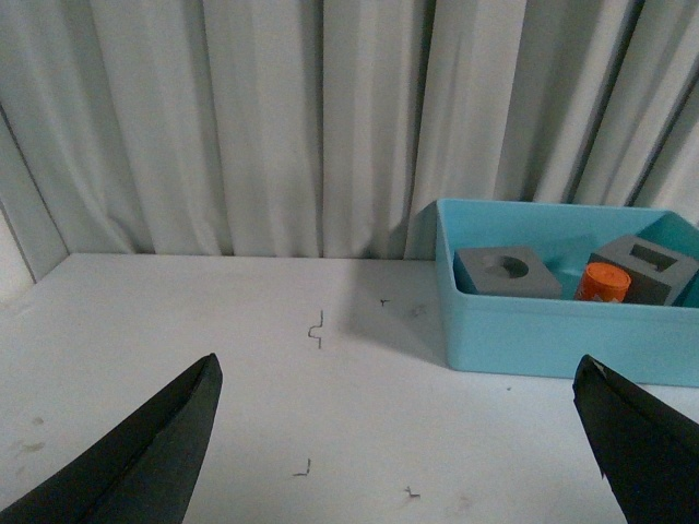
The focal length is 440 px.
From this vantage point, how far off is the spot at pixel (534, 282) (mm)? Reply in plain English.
459 mm.

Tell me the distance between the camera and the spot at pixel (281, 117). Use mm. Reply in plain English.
It's roughly 541 mm from the lens.

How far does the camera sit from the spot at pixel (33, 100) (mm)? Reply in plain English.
Maybe 532 mm.

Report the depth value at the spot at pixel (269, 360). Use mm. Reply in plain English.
It's about 480 mm away.

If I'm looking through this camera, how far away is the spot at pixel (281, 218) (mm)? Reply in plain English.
The spot at pixel (281, 218) sits about 625 mm away.

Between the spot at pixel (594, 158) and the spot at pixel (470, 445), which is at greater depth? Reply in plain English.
The more distant is the spot at pixel (594, 158).

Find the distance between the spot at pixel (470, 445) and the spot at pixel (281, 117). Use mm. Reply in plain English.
425 mm

